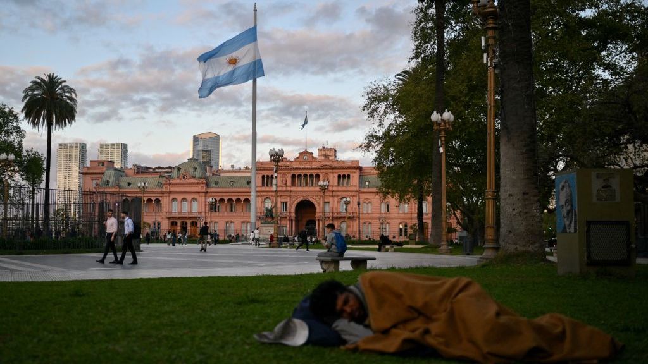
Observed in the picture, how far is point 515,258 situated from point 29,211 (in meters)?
19.7

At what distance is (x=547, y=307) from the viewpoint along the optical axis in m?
6.94

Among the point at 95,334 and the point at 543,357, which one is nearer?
the point at 543,357

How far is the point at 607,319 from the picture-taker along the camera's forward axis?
619 cm

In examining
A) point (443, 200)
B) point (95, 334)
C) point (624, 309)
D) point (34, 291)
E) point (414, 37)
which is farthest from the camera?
point (414, 37)

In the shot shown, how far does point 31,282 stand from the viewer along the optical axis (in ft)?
33.7

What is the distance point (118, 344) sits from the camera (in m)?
4.82

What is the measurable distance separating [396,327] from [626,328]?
240 centimetres

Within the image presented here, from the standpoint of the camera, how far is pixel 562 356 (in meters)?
4.17

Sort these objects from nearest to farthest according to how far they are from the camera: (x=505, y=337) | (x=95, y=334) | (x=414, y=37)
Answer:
1. (x=505, y=337)
2. (x=95, y=334)
3. (x=414, y=37)

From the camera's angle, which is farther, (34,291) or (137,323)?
(34,291)

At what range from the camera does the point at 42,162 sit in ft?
161

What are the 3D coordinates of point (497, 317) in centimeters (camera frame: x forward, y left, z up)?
(418, -113, -88)

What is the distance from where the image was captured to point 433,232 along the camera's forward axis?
29641 mm

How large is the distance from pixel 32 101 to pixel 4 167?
490cm

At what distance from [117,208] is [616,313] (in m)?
23.0

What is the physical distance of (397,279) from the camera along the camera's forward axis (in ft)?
15.0

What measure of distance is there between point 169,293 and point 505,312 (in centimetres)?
519

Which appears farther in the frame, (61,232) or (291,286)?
(61,232)

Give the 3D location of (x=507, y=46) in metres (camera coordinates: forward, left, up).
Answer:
(13.71, -3.89, 2.88)

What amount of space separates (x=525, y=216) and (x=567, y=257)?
2109 millimetres

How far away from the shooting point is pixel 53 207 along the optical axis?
27.2 meters

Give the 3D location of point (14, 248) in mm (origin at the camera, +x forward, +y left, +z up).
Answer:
(24531, 11779, -2515)
